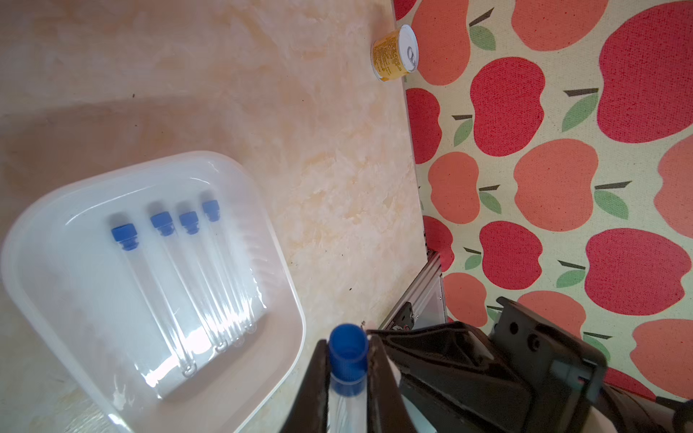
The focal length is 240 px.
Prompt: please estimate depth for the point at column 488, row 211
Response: Approx. 62.0cm.

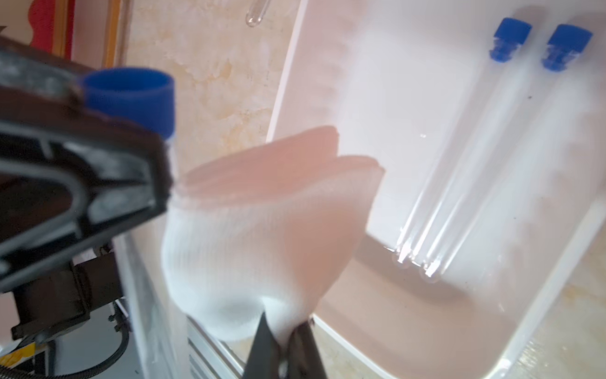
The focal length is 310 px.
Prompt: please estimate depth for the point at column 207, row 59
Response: Approx. 31.6cm.

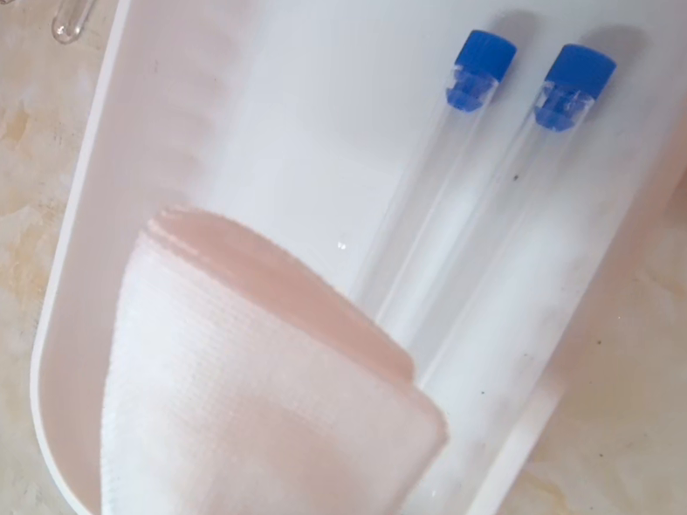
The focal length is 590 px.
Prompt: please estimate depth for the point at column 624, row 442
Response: Approx. 20.7cm.

